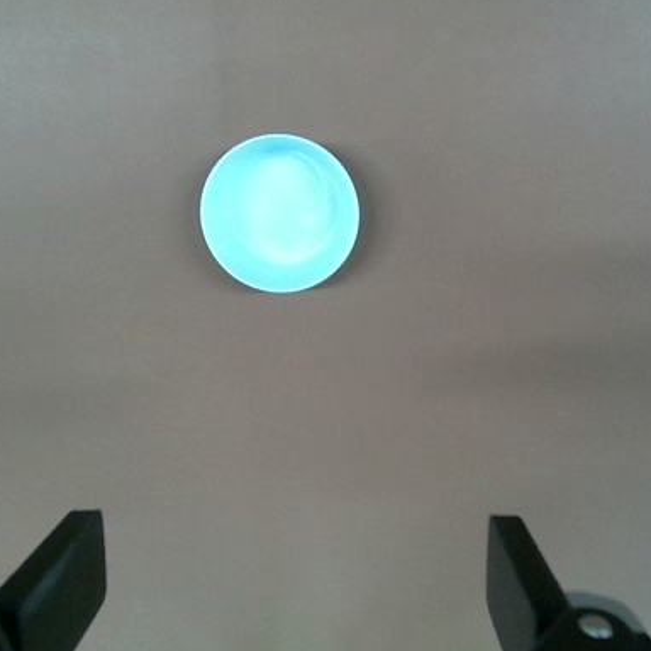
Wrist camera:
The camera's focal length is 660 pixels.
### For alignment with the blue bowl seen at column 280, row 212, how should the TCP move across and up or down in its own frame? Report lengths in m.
You'd move 0.038 meters left and 0.080 meters up.

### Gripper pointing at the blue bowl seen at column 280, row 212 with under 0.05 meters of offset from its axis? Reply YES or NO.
NO

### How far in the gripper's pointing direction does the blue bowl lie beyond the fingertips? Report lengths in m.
0.384 meters more.

